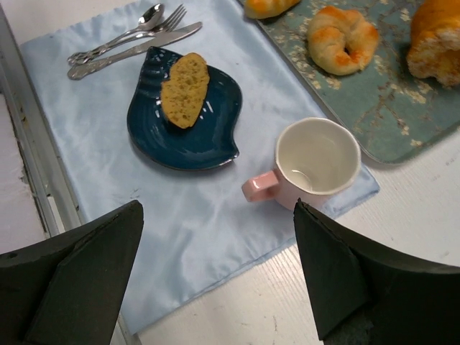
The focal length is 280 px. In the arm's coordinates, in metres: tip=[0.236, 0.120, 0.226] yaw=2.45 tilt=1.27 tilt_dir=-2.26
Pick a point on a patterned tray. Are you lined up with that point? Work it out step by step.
Patterned tray: at (402, 129)
Going straight down, the gripper lands at: (220, 253)
Offset right in the image: about 0.259 m
Offset up in the image: about 0.175 m
Image right, in the arm's axes = (cos(yaw), sin(yaw)) = (cos(2.45), sin(2.45)) = (-0.770, 0.638)
Image up, in the arm's axes = (-sin(yaw), cos(yaw)) = (-0.638, -0.770)
Move = offset right * image right + offset up * image up = 0.259 * (-0.770, 0.638) + 0.175 * (-0.638, -0.770) = (-0.311, 0.030) m
New position = tip + move = (0.236, 0.120) + (-0.311, 0.030) = (-0.075, 0.150) m
Distance to move = sqrt((-0.311)^2 + 0.030^2) = 0.312 m
Lined up (within 0.02 m)? 0.312 >= 0.02, so no
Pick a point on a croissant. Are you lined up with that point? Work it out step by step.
Croissant: at (341, 39)
Going straight down, the gripper lands at: (220, 253)
Offset right in the image: about 0.171 m
Offset up in the image: about 0.301 m
Image right, in the arm's axes = (cos(yaw), sin(yaw)) = (cos(2.45), sin(2.45)) = (-0.770, 0.638)
Image up, in the arm's axes = (-sin(yaw), cos(yaw)) = (-0.638, -0.770)
Move = offset right * image right + offset up * image up = 0.171 * (-0.770, 0.638) + 0.301 * (-0.638, -0.770) = (-0.324, -0.123) m
New position = tip + move = (0.236, 0.120) + (-0.324, -0.123) = (-0.088, -0.003) m
Distance to move = sqrt((-0.324)^2 + (-0.123)^2) = 0.347 m
Lined up (within 0.02 m)? 0.347 >= 0.02, so no
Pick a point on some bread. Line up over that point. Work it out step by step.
Bread: at (185, 88)
Going straight down, the gripper lands at: (220, 253)
Offset right in the image: about -0.052 m
Offset up in the image: about 0.207 m
Image right, in the arm's axes = (cos(yaw), sin(yaw)) = (cos(2.45), sin(2.45)) = (-0.770, 0.638)
Image up, in the arm's axes = (-sin(yaw), cos(yaw)) = (-0.638, -0.770)
Move = offset right * image right + offset up * image up = -0.052 * (-0.770, 0.638) + 0.207 * (-0.638, -0.770) = (-0.092, -0.193) m
New position = tip + move = (0.236, 0.120) + (-0.092, -0.193) = (0.144, -0.073) m
Distance to move = sqrt((-0.092)^2 + (-0.193)^2) = 0.214 m
Lined up already (within 0.02 m)? 0.214 >= 0.02, so no
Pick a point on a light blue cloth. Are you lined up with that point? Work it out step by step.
Light blue cloth: at (94, 180)
Going straight down, the gripper lands at: (220, 253)
Offset right in the image: about -0.169 m
Offset up in the image: about 0.091 m
Image right, in the arm's axes = (cos(yaw), sin(yaw)) = (cos(2.45), sin(2.45)) = (-0.770, 0.638)
Image up, in the arm's axes = (-sin(yaw), cos(yaw)) = (-0.638, -0.770)
Move = offset right * image right + offset up * image up = -0.169 * (-0.770, 0.638) + 0.091 * (-0.638, -0.770) = (0.072, -0.178) m
New position = tip + move = (0.236, 0.120) + (0.072, -0.178) = (0.308, -0.058) m
Distance to move = sqrt(0.072^2 + (-0.178)^2) = 0.192 m
Lined up (within 0.02 m)? 0.192 >= 0.02, so no
